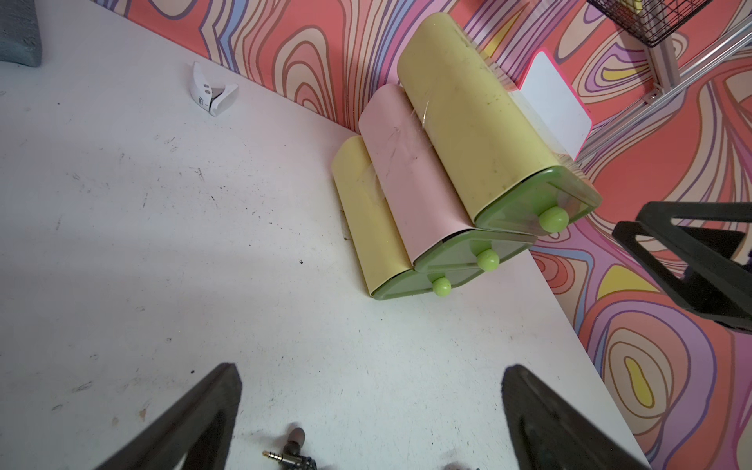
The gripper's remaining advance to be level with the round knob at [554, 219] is 161 millimetres.
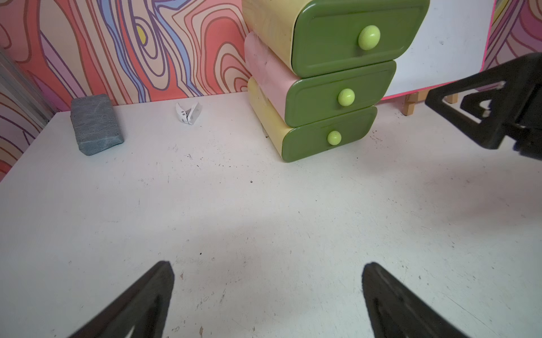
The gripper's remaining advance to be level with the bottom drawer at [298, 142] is 239 millimetres.
